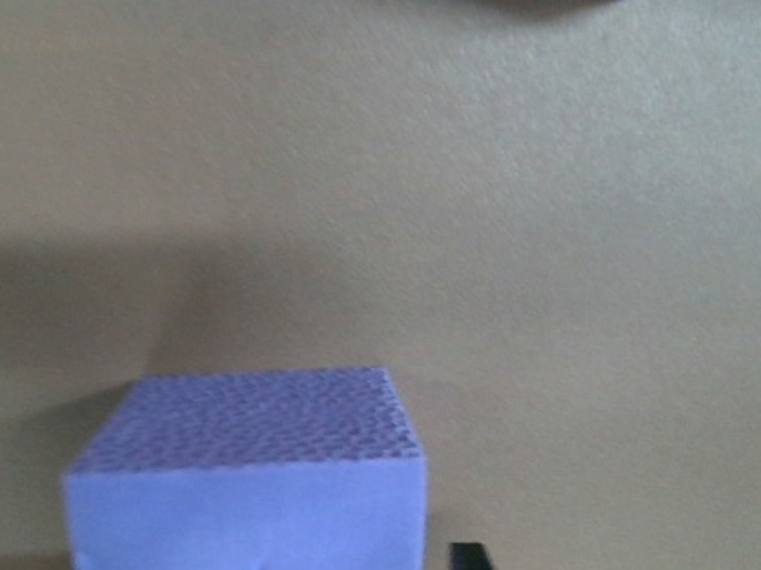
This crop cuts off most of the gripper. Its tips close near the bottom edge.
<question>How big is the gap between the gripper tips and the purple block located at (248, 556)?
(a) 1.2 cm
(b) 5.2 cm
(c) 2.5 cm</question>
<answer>(b)</answer>
